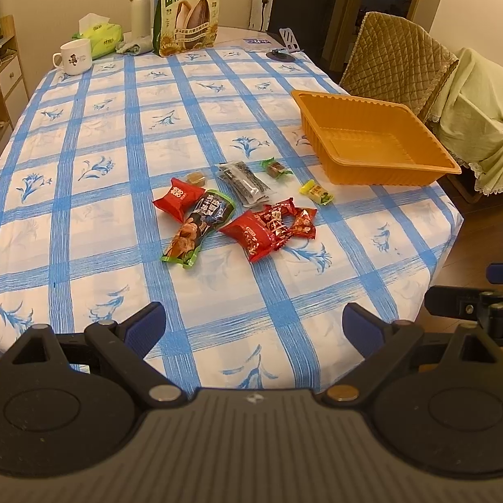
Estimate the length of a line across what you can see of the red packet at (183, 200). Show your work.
Actual size ~ 3.6 cm
Opposite edges: (169, 190), (192, 207)
Size in the image = sqrt((192 - 169)**2 + (207 - 190)**2) = 29 px
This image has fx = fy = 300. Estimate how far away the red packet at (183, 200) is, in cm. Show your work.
Distance = focal length * actual size / size in the image = 300 * 3.6 / 29 = 37.2 cm
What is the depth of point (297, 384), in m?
0.275
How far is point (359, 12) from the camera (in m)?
2.355
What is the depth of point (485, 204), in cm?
177.7
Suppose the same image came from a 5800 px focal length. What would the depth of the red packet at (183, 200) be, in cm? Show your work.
Distance = focal length * actual size / size in the image = 5800 * 3.6 / 29 = 720.0 cm
